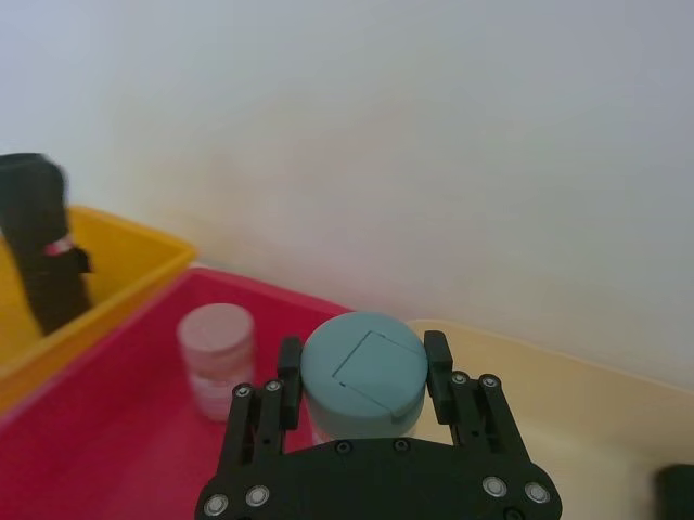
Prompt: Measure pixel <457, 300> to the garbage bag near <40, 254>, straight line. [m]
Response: 0.350

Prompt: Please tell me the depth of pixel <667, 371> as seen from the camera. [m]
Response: 0.330

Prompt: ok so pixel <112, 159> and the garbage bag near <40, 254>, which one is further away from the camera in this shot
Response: pixel <112, 159>

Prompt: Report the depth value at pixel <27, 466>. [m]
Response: 0.259

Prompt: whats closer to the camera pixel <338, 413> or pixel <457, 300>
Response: pixel <338, 413>

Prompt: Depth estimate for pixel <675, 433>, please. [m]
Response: 0.301

